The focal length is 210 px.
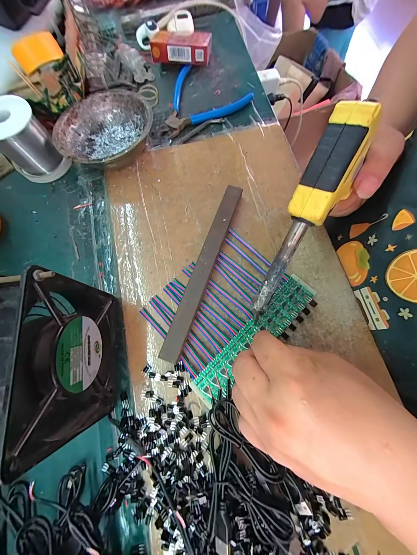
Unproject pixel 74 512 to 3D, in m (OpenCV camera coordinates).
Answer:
(-0.114, 0.200, 0.178)

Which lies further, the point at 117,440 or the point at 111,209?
the point at 111,209

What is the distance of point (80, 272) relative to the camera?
25.8cm

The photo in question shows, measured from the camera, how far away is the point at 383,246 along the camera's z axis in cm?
19.9

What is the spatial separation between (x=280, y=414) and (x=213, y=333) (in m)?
0.111

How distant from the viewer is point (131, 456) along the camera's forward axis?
0.666ft

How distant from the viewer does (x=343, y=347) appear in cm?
22.2

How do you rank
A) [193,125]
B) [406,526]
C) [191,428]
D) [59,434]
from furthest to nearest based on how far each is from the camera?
[193,125]
[191,428]
[59,434]
[406,526]

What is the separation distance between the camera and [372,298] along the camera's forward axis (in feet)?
0.690

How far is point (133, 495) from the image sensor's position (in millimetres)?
194

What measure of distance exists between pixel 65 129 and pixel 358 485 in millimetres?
447

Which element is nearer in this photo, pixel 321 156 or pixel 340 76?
pixel 321 156

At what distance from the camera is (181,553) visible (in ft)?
0.586

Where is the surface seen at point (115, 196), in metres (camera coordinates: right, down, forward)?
(-0.126, -0.109, 0.283)

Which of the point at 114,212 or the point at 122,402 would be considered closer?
the point at 122,402

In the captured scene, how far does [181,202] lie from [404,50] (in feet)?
1.057

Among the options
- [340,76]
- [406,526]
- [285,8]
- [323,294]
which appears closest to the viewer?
[406,526]

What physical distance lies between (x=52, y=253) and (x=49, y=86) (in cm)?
21.2

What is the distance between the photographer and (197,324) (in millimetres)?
233

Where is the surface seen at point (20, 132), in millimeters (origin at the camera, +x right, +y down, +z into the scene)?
(-229, -177, 256)

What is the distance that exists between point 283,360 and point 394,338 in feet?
0.455

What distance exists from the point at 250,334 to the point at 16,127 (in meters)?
0.368

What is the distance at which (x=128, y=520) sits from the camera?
19.1 centimetres
